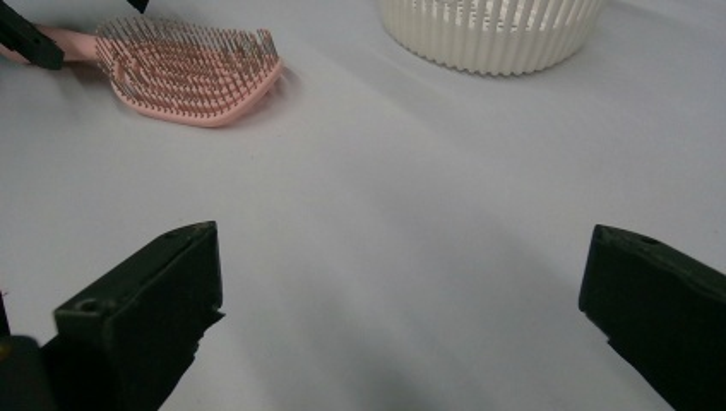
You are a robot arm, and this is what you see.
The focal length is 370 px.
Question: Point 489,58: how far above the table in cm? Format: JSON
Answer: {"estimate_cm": 1.6}

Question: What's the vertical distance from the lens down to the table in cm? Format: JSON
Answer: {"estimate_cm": 15.2}

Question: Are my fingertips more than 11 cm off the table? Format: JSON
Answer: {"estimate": false}

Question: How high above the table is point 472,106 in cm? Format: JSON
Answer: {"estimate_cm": 0.0}

